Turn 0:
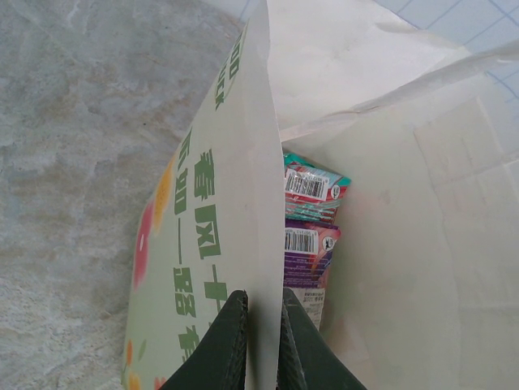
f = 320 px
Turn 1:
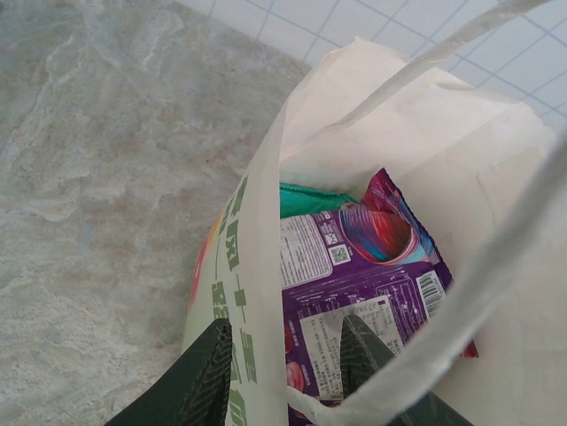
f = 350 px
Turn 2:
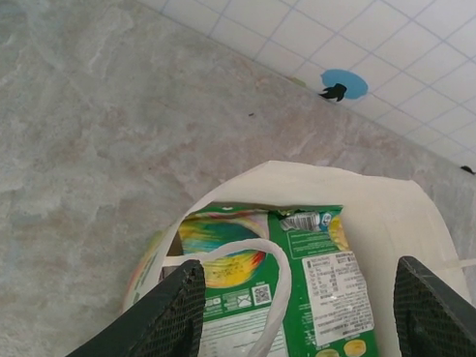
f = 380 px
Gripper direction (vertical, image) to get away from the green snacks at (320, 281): up.
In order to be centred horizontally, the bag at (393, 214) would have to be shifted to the left.
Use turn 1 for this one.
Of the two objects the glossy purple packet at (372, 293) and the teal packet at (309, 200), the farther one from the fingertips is the teal packet.
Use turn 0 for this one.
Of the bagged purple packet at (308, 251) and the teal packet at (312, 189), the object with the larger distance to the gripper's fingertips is the teal packet.
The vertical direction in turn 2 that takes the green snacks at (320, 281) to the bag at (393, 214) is up.
